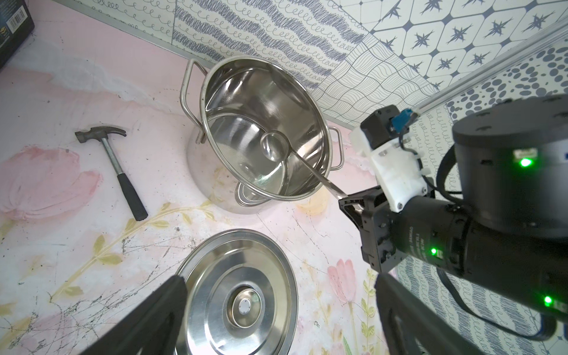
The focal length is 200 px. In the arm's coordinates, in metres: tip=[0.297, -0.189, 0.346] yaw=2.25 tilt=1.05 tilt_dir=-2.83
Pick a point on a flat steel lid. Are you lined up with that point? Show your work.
Flat steel lid: at (239, 301)
Going straight down, the gripper lands at: (181, 283)
Gap right in the image ≈ 0.102 m
Gap up in the image ≈ -0.028 m
Image right, in the arm's axes = (cos(yaw), sin(yaw)) = (cos(2.25), sin(2.25)) = (-0.628, 0.778)
Image up, in the arm's axes = (-sin(yaw), cos(yaw)) = (-0.778, -0.628)
Move = gap right × image right + gap up × image up = 0.102 × (-0.628, 0.778) + (-0.028) × (-0.778, -0.628) = (-0.042, 0.097) m
New position = tip + move = (0.297, -0.189) + (-0.042, 0.097) = (0.255, -0.092) m
Distance to move = √((-0.042)² + 0.097²) = 0.106 m
Lined up (within 0.02 m)? 0.106 ≥ 0.02, so no
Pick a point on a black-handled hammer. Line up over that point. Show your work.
Black-handled hammer: at (119, 172)
Going straight down, the gripper lands at: (181, 283)
Gap right in the image ≈ -0.133 m
Gap up in the image ≈ 0.159 m
Image right, in the arm's axes = (cos(yaw), sin(yaw)) = (cos(2.25), sin(2.25)) = (-0.628, 0.778)
Image up, in the arm's axes = (-sin(yaw), cos(yaw)) = (-0.778, -0.628)
Move = gap right × image right + gap up × image up = -0.133 × (-0.628, 0.778) + 0.159 × (-0.778, -0.628) = (-0.040, -0.203) m
New position = tip + move = (0.297, -0.189) + (-0.040, -0.203) = (0.257, -0.392) m
Distance to move = √((-0.040)² + (-0.203)²) = 0.207 m
Lined up to begin with (within 0.02 m)? 0.207 ≥ 0.02, so no
